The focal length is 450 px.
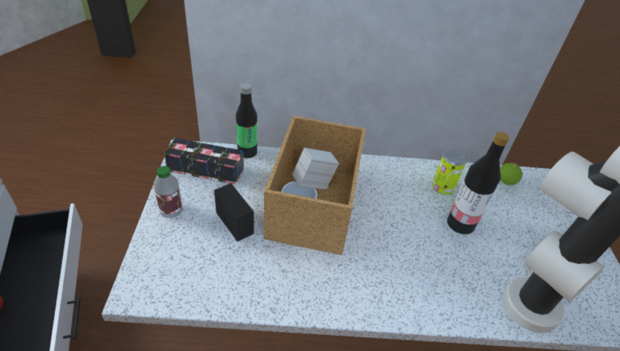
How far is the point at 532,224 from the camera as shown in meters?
1.23

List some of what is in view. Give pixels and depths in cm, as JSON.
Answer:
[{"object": "box", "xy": [205, 161], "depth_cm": 121.1}, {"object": "bottle", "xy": [167, 193], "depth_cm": 108.6}, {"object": "block", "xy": [315, 169], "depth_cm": 107.0}]

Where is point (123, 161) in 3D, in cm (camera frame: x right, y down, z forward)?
(-96.2, -7.0, 231.1)

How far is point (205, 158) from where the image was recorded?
4.000ft

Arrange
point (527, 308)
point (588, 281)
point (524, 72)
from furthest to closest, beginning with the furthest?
point (524, 72) → point (527, 308) → point (588, 281)

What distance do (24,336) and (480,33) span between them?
67.56 inches

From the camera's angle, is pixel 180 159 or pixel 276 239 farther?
pixel 180 159

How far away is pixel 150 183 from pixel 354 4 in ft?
4.43

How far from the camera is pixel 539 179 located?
4.493ft

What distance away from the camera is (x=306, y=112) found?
171.5 centimetres

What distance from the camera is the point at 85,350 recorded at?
5.238 ft

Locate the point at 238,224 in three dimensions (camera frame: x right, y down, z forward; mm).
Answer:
(-170, 117, 1068)

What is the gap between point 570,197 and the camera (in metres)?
0.86

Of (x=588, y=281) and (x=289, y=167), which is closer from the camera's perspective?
(x=588, y=281)

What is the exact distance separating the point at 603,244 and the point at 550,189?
134mm

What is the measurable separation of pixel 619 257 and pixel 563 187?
161.4cm

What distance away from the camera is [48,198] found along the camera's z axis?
2.09 metres

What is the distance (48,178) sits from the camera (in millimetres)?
2184
